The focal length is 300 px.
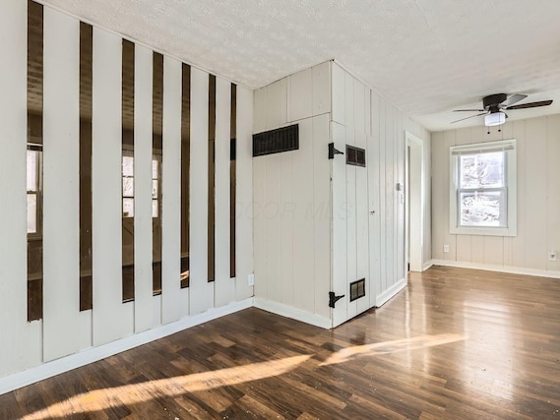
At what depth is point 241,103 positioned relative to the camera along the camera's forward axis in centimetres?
341

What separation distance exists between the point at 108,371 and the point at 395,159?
3.75 meters

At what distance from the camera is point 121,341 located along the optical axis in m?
2.44

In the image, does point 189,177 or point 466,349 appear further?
point 189,177

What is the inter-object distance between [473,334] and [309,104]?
2.59m

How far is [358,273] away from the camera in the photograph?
3191mm

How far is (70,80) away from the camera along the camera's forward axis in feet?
7.21

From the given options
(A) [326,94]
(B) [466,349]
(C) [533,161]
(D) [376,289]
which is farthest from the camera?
(C) [533,161]

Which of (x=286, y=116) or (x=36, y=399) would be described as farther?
(x=286, y=116)

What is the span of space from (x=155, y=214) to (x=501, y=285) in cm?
455

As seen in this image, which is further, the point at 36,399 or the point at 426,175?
the point at 426,175

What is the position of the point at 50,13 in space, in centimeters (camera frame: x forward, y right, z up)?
(209, -153, 132)

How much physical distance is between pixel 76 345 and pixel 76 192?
1.10 meters

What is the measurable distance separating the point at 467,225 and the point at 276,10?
16.4 ft

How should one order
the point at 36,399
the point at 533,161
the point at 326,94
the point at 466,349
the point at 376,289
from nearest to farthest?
the point at 36,399, the point at 466,349, the point at 326,94, the point at 376,289, the point at 533,161

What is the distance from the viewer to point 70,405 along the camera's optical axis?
5.87 feet

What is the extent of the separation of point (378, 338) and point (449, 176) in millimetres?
4058

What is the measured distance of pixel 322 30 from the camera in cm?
231

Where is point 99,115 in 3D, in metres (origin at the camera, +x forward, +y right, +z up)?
(2.34, -1.35, 0.71)

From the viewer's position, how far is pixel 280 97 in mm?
3261

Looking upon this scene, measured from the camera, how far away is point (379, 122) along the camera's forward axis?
3636 millimetres

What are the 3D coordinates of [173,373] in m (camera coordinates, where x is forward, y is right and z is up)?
(2.12, -0.73, -1.13)

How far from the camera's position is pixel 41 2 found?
204cm
